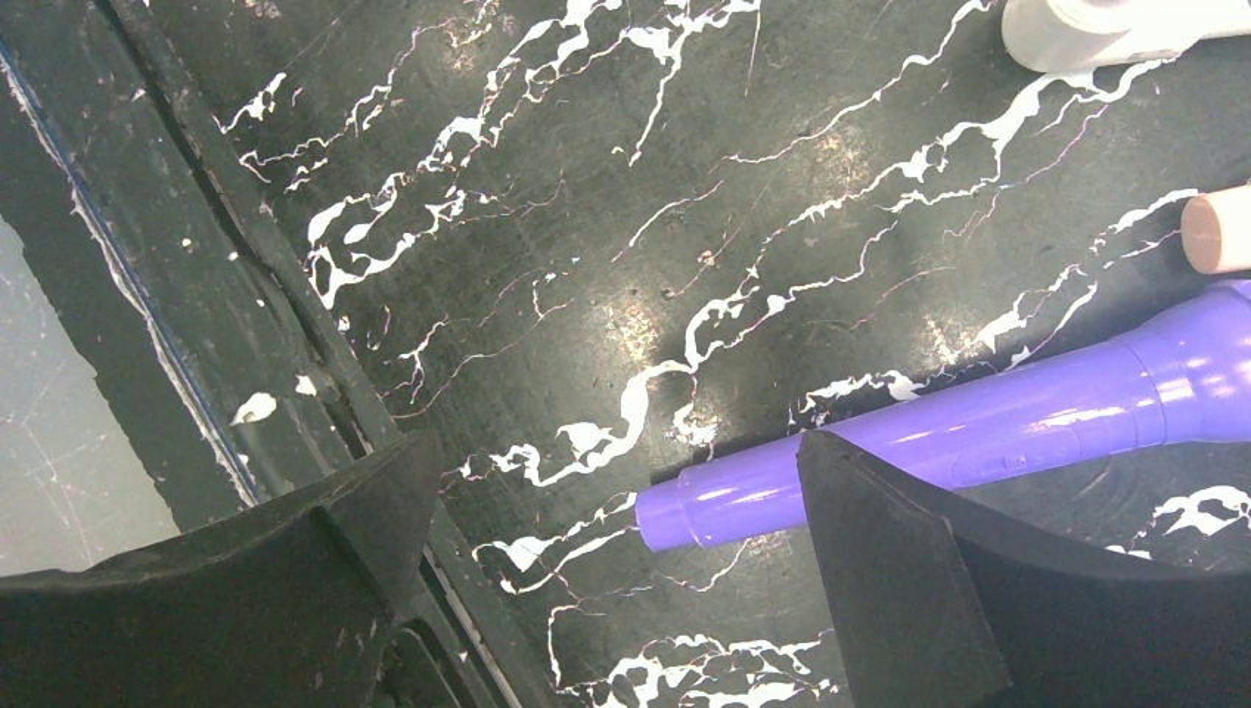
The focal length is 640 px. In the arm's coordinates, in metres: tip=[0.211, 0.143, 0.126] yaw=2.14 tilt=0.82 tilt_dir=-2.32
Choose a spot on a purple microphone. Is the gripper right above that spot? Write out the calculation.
Purple microphone: pixel (1148, 390)
Spot straight below the gripper: (691, 383)
Gap right in the image: about 0.143 m
Gap up in the image: about 0.007 m
Image right, in the arm's axes = (cos(yaw), sin(yaw)) = (cos(2.14), sin(2.14)) = (-0.539, 0.842)
Image up, in the arm's axes = (-sin(yaw), cos(yaw)) = (-0.842, -0.539)
Move = gap right * image right + gap up * image up = 0.143 * (-0.539, 0.842) + 0.007 * (-0.842, -0.539) = (-0.083, 0.117) m
Target = tip + move = (0.211, 0.143) + (-0.083, 0.117) = (0.128, 0.260) m
Distance to move = sqrt((-0.083)^2 + 0.117^2) = 0.143 m
Lined up (within 0.02 m)? 0.143 >= 0.02, so no
